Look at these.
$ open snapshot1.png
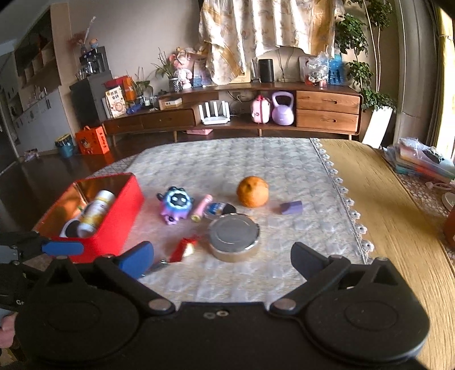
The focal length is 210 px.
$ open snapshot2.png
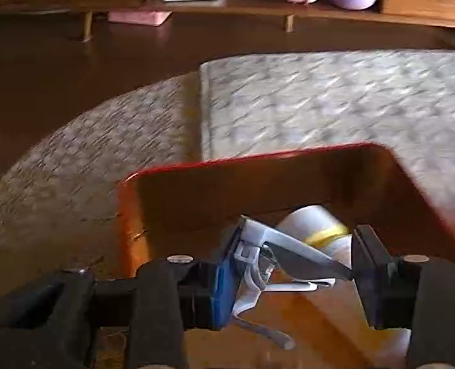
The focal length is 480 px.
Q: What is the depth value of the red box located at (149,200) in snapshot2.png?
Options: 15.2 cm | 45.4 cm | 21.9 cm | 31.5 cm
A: 31.5 cm
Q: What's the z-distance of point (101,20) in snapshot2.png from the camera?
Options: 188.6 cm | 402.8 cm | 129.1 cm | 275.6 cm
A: 188.6 cm
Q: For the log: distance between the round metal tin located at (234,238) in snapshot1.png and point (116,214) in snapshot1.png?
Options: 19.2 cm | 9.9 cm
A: 19.2 cm
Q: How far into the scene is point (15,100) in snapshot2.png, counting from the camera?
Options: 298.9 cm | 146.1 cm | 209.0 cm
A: 146.1 cm
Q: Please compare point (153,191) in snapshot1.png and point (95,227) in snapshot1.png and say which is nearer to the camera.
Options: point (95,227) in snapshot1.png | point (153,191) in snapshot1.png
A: point (95,227) in snapshot1.png
